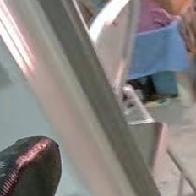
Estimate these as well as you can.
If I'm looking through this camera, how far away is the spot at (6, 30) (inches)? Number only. 12.2
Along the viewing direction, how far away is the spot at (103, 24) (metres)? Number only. 0.549
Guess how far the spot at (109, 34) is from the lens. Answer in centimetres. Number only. 60.1
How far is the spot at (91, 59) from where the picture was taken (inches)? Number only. 15.1
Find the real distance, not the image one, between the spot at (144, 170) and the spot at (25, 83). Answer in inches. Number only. 8.3
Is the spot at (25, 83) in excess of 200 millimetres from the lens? yes
